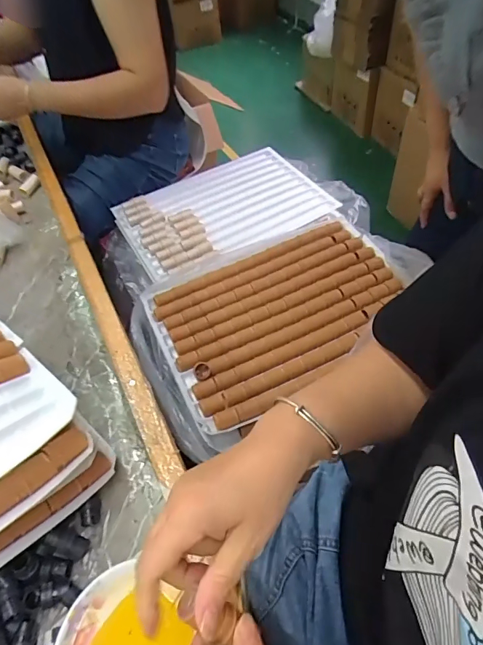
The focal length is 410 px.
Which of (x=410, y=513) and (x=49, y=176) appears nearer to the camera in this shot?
(x=410, y=513)

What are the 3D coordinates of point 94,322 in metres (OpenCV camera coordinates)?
(-0.208, -0.001, 0.576)

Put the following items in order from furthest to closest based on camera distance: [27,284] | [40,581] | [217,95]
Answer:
[217,95], [27,284], [40,581]

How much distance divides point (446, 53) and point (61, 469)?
1.725ft

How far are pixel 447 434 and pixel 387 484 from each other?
13.3 cm

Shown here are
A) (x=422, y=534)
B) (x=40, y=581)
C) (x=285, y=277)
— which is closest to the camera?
(x=422, y=534)

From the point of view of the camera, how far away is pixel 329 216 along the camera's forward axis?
3.051ft

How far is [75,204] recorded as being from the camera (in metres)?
0.976

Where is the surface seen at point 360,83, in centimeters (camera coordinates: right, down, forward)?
(59.7, -120.0, 204.4)

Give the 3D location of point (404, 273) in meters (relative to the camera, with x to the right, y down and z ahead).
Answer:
(0.288, -0.087, 0.721)

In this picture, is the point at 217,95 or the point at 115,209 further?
the point at 217,95

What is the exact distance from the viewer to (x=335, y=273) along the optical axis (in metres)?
0.746

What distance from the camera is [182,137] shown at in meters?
1.076

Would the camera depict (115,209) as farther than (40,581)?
Yes

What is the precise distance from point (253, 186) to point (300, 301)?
1.444 ft

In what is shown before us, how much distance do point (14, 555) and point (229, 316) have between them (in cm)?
44.7

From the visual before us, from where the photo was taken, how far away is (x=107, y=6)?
2.509 feet

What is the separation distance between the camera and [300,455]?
283 mm

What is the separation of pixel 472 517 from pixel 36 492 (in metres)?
0.331

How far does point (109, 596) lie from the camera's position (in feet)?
1.173

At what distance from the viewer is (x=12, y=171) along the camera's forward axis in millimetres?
828

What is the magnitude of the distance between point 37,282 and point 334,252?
527 millimetres

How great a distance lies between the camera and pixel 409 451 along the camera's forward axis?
0.919 feet
